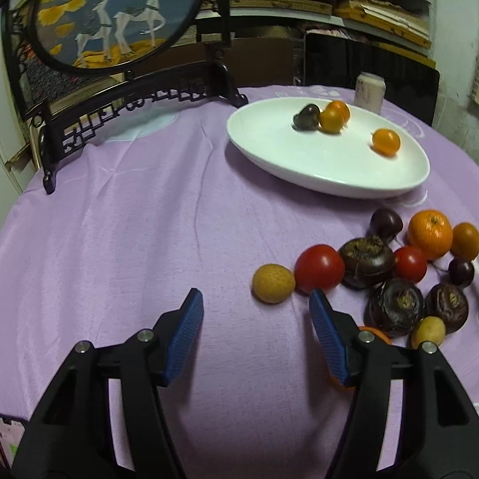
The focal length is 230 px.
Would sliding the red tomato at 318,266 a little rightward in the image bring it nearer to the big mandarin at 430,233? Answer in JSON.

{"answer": "yes"}

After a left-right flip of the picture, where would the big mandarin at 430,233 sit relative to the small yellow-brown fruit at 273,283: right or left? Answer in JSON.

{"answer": "left"}

